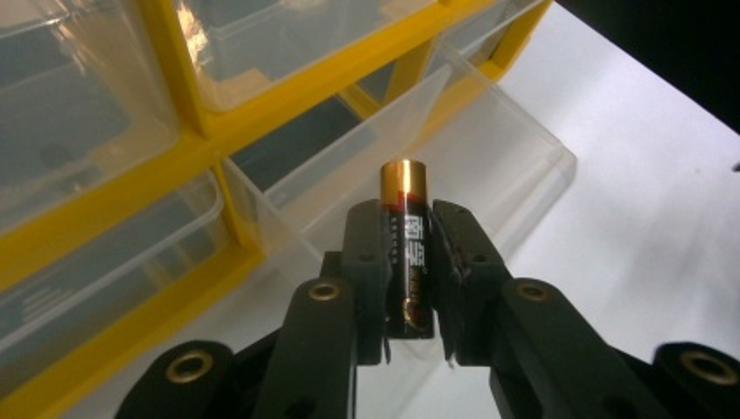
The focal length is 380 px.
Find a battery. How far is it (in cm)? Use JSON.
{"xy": [409, 318], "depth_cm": 8.5}
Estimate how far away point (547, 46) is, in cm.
35.9
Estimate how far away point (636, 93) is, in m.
0.354
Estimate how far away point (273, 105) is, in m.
0.128
